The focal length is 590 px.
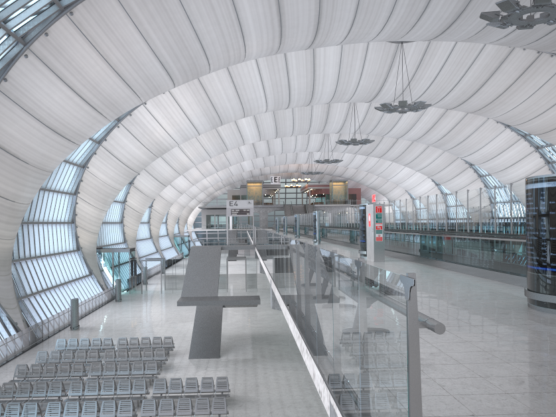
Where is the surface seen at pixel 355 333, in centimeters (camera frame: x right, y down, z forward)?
(45, 72, 340)

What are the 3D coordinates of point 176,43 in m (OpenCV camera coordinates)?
(-4.85, -7.92, 28.29)

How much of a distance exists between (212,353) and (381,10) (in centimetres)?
1896

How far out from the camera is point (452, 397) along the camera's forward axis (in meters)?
4.23

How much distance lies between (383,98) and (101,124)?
27417 mm

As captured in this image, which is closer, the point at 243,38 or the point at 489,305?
the point at 489,305

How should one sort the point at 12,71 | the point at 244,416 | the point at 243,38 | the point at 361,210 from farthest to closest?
1. the point at 243,38
2. the point at 12,71
3. the point at 361,210
4. the point at 244,416

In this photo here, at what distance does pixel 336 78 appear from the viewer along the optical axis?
46475 mm

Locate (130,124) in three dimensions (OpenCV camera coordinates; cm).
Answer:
(-1111, -634, 4428)

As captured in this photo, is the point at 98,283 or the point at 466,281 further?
the point at 98,283

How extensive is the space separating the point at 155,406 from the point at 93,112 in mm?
17221

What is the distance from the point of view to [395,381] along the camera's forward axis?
2496mm

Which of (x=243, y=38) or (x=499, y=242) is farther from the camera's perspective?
(x=243, y=38)

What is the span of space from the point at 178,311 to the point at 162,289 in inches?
459

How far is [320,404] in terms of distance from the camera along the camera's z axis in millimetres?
20123

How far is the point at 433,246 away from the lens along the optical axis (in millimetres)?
16615

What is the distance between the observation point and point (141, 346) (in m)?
27.6

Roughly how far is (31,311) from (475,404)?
111 ft

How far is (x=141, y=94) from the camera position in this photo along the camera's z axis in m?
31.3

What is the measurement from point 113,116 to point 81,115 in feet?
9.03

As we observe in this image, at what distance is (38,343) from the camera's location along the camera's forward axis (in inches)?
1225

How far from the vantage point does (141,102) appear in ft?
108

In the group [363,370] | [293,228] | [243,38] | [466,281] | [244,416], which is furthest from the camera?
[293,228]
